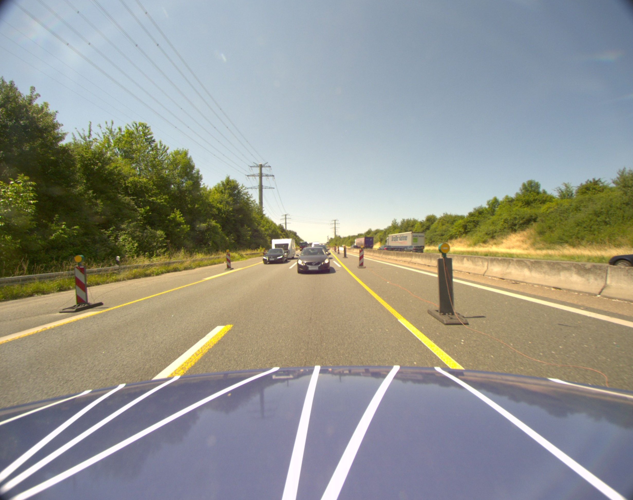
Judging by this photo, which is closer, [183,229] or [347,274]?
[347,274]

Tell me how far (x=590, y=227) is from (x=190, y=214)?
46.9 metres

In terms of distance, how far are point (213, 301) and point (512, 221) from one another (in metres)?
46.7

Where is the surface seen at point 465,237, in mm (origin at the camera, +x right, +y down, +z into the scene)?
(30742, -2451, 47976)

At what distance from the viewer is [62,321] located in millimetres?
5933

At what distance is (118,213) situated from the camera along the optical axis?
64.2 feet

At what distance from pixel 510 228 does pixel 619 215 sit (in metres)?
14.3

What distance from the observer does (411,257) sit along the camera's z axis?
18083mm

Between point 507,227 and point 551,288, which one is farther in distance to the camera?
point 507,227

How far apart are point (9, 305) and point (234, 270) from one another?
33.5 ft

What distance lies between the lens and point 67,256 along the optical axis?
42.3ft

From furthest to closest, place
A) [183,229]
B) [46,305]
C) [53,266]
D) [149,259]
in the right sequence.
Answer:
[183,229] > [149,259] > [53,266] > [46,305]

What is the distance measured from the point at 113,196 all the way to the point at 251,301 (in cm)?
2072

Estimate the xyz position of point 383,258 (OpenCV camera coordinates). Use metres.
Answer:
(7.19, 0.88, 25.00)

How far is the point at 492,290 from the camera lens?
742 cm

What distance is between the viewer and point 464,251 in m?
38.4

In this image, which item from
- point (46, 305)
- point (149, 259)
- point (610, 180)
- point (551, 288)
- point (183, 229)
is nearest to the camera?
point (551, 288)

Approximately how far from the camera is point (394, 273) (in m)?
12.6

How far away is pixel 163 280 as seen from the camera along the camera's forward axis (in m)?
13.1

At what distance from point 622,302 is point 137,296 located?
14303mm

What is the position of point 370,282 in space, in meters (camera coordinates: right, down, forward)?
(2.26, 1.39, 9.85)

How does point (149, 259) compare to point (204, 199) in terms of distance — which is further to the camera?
point (204, 199)

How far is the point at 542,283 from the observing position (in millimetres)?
7415
